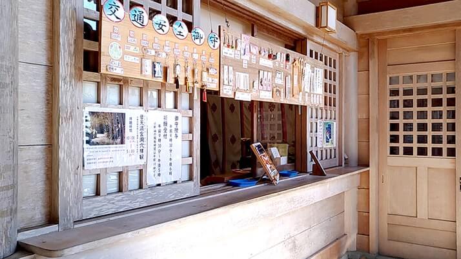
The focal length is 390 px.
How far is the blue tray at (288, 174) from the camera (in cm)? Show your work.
Opposite edges: (279, 173), (298, 173)
Real size ~ 16.7 cm
Size in pixels = 298 - 279 = 19 px
Distance = focal length * real size / size in pixels = 390 * 16.7 / 19 = 342.8 cm
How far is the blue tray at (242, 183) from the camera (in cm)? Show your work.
Opposite edges: (227, 184), (257, 181)
Real size ~ 20.8 cm
Size in pixels = sqrt((257 - 227)**2 + (184 - 181)**2) = 30 px
Distance = focal length * real size / size in pixels = 390 * 20.8 / 30 = 270.4 cm
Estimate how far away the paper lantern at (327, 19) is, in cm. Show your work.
Opposite edges: (327, 1), (327, 31)
Real size ~ 25.5 cm
Size in pixels = 31 - 1 = 30 px
Distance = focal length * real size / size in pixels = 390 * 25.5 / 30 = 331.5 cm
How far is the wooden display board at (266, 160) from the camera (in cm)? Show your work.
Opposite edges: (259, 142), (272, 183)
Real size ~ 32.2 cm
Size in pixels = sqrt((272 - 259)**2 + (183 - 142)**2) = 43 px
Distance = focal length * real size / size in pixels = 390 * 32.2 / 43 = 292.0 cm
